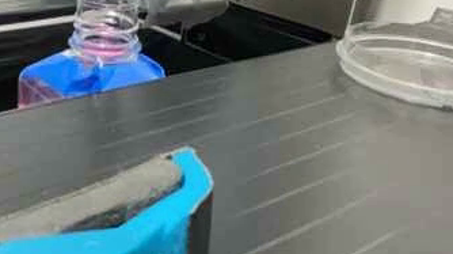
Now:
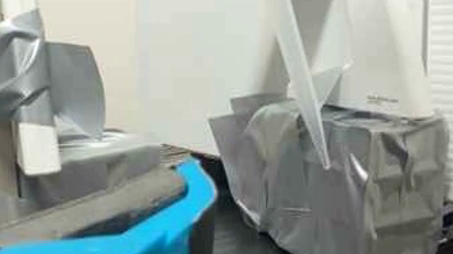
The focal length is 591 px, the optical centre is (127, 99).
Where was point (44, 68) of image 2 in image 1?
out of view
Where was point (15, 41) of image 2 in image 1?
out of view
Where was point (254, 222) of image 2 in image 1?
out of view
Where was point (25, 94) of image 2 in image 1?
out of view
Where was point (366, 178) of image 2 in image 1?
out of view
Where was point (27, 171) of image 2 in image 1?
out of view
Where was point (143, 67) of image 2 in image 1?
out of view
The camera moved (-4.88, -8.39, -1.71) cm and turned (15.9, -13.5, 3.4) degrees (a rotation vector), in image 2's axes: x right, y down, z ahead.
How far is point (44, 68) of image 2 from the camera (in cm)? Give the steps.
Same point in image 1: out of view, so can't triangulate
Depth by eye ≈ 33.3 cm
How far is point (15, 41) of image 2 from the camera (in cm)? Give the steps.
Same point in image 1: out of view, so can't triangulate
Depth by eye ≈ 33.4 cm
